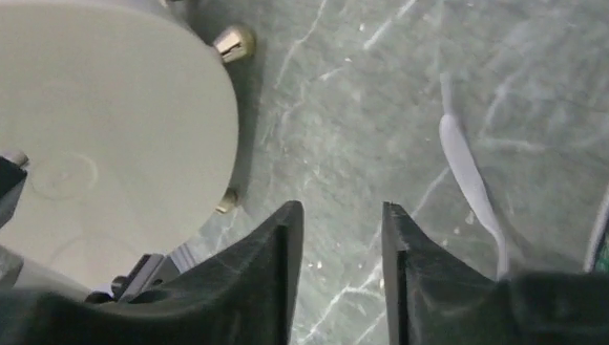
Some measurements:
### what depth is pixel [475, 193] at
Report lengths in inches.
about 7.3 inches

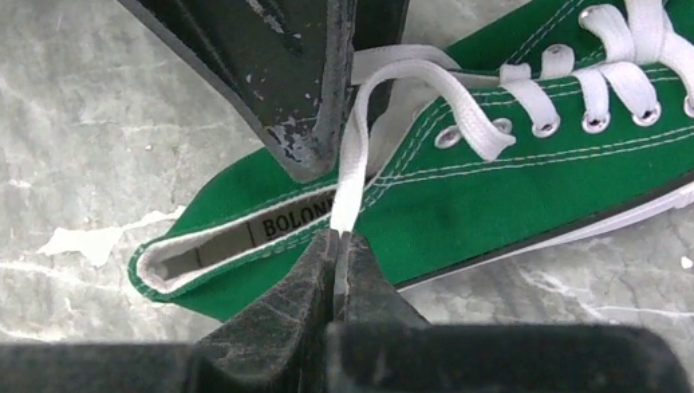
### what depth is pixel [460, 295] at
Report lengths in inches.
about 9.0 inches

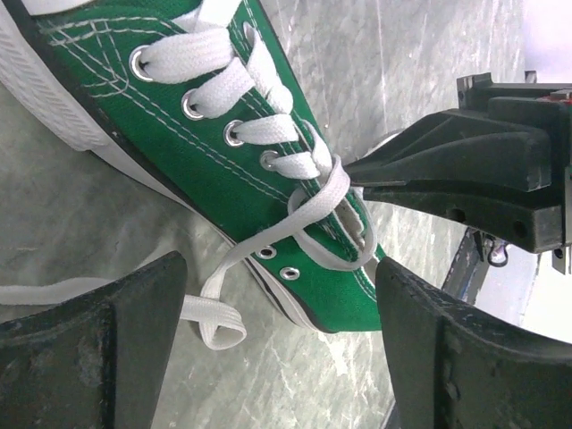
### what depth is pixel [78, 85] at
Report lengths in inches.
about 4.0 inches

